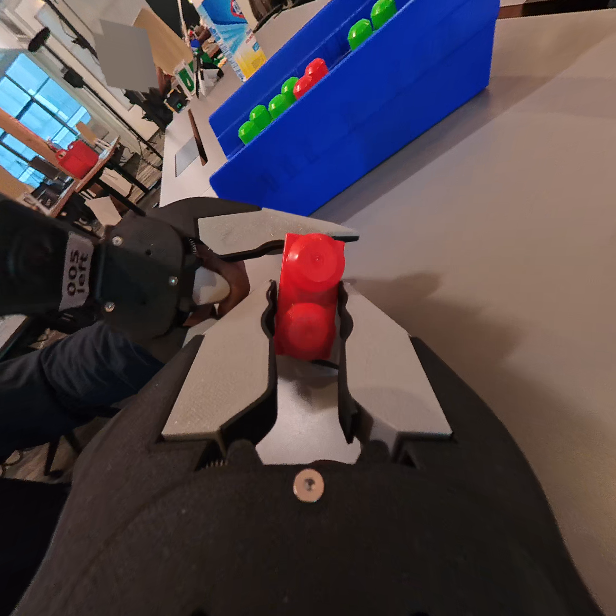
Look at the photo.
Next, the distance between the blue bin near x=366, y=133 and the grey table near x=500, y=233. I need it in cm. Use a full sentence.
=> The estimated distance from the grey table near x=500, y=233 to the blue bin near x=366, y=133 is 15.8 centimeters.
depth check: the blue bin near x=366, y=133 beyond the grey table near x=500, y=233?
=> yes
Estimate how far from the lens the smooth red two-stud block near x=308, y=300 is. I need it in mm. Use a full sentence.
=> In this image, the depth of the smooth red two-stud block near x=308, y=300 is roughly 122 millimeters.
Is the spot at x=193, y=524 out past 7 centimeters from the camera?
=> no
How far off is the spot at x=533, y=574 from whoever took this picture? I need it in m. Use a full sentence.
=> In this image, the depth of the spot at x=533, y=574 is roughly 0.040 meters.
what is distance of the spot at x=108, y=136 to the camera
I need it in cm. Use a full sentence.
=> The distance from the camera to the spot at x=108, y=136 is 484.0 centimeters.
